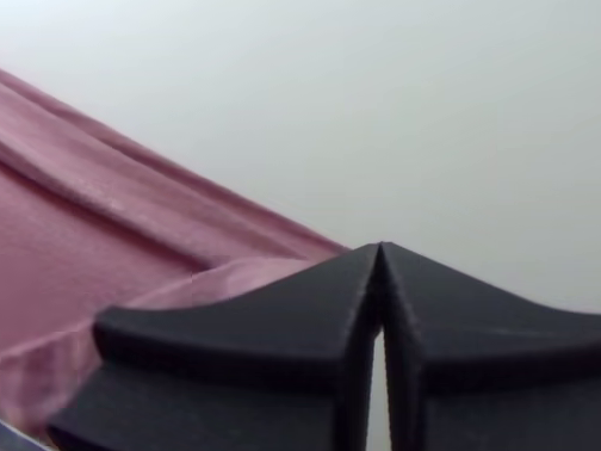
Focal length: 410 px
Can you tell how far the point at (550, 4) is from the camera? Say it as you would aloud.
Three hundred seventy-nine millimetres
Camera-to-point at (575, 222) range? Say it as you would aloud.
Four hundred eight millimetres
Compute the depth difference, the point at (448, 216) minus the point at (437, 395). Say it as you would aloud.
Three hundred seventy-eight millimetres
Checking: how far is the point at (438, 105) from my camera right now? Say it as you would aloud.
Four hundred seven millimetres
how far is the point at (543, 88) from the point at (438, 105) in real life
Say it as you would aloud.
One hundred thirty-five millimetres
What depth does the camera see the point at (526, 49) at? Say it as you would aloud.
Three hundred ninety millimetres
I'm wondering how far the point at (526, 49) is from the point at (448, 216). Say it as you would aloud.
Two hundred twenty millimetres
